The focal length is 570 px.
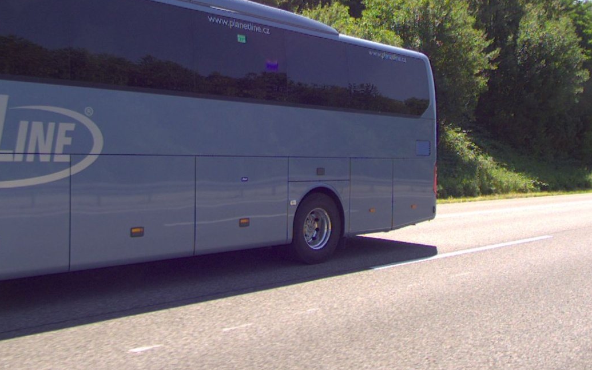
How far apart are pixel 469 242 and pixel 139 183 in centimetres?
676

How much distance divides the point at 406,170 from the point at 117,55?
18.1 feet

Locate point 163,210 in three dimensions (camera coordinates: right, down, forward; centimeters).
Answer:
(-155, 29, 656)

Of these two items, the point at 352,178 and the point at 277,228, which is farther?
the point at 352,178

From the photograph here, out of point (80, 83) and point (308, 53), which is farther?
point (308, 53)

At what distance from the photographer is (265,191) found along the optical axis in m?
7.65

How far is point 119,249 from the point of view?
616cm

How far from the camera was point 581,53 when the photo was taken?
133 feet

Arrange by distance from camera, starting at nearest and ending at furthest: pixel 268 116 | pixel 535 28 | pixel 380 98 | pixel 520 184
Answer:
pixel 268 116, pixel 380 98, pixel 520 184, pixel 535 28

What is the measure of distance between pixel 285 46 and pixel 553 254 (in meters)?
5.45

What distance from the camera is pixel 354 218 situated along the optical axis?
9066mm

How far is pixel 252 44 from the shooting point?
7.54 m

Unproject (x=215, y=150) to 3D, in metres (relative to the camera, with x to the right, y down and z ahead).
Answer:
(-1.02, -0.42, 7.05)

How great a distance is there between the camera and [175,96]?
6624mm

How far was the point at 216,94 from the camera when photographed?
703 cm

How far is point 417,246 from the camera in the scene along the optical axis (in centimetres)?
1015

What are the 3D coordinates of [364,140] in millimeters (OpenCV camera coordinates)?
(1072, -679, 9121)

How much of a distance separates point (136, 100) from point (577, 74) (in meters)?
38.9

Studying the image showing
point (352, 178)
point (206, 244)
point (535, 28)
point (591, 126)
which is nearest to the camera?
point (206, 244)

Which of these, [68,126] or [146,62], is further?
[146,62]

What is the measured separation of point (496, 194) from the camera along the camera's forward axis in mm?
25819

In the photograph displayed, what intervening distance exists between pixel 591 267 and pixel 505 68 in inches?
1327

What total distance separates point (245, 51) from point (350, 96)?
2.47m
